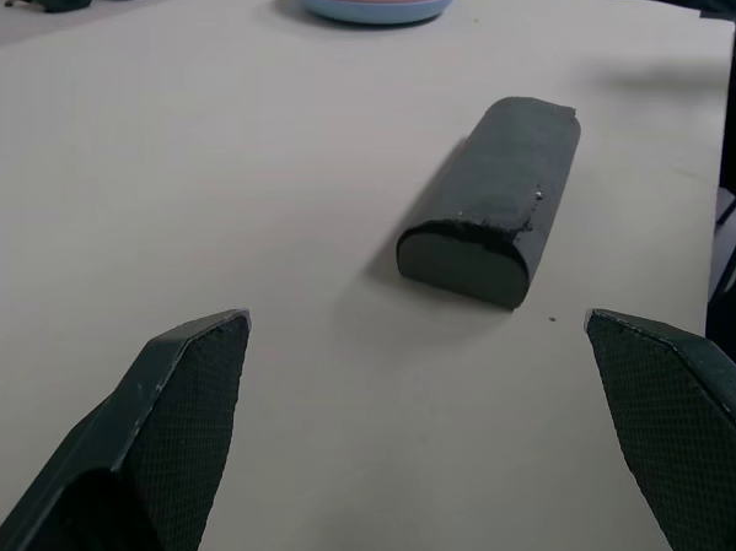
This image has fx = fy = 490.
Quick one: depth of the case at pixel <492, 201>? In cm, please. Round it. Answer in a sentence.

Seen from the camera, the case at pixel <492, 201> lies at a depth of 20 cm.

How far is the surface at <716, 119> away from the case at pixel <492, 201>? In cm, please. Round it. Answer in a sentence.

In the real scene, the surface at <716, 119> and the case at pixel <492, 201> are separated by 27 cm, point to point.

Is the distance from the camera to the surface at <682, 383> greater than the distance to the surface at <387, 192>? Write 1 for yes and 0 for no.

0

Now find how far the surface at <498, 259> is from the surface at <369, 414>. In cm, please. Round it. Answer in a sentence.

The straight-line distance between the surface at <369, 414> and the surface at <498, 259> is 8 cm.

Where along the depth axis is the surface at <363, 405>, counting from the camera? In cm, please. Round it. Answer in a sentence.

The range from the camera to the surface at <363, 405> is 16 cm.

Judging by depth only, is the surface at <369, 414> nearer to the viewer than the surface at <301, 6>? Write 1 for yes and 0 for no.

1

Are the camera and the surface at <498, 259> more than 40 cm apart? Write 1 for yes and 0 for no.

0

